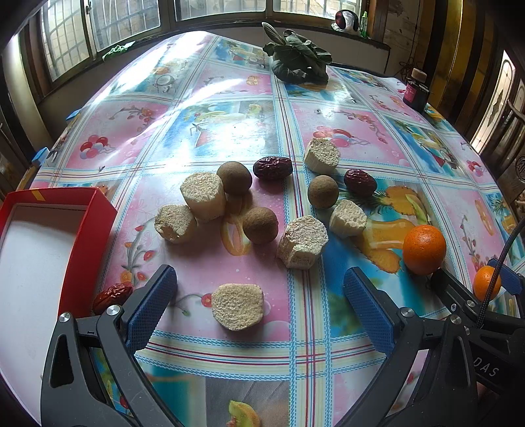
Prompt: Suppose someone exchanges the positions of the dark date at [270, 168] and the orange at [423, 245]; where would the dark date sit relative to the orange at [423, 245] in the photo, left or right?
Response: Right

Prompt: If the orange at [423, 245] were moved halfway toward the beige chunk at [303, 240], would it then be left of the beige chunk in the camera's view?
Response: No

Prompt: To stretch a string straight from the camera to one object, which needs the longer string, the dark date or the orange at [423, 245]?
Response: The dark date

